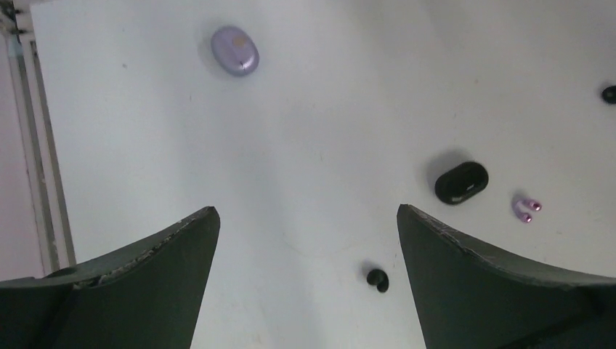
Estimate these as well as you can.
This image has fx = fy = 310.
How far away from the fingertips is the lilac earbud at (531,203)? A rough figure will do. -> 35 centimeters.
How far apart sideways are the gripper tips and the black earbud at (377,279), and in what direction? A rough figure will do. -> 8 centimeters right.
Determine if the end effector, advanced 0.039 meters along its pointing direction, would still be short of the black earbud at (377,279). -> Yes.
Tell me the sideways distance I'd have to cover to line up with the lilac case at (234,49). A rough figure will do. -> 9 centimeters left.
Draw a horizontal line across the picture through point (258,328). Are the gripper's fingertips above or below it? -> Above.
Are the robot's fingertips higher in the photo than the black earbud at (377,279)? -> Yes.
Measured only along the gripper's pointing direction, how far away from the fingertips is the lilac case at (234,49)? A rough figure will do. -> 27 centimeters.
